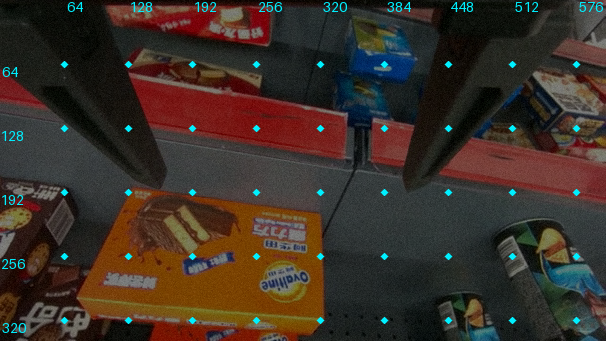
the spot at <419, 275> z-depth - 15.3 inches
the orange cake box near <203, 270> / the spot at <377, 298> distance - 11.9 inches
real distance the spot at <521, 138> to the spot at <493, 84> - 28.3 inches
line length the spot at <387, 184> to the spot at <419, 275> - 7.4 inches
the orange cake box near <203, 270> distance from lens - 9.0 inches
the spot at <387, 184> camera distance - 10.4 inches
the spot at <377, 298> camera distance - 17.5 inches
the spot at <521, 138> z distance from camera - 25.8 inches
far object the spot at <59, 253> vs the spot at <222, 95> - the spot at <59, 253>
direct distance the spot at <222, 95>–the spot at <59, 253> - 11.5 inches
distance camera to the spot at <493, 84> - 2.8 inches
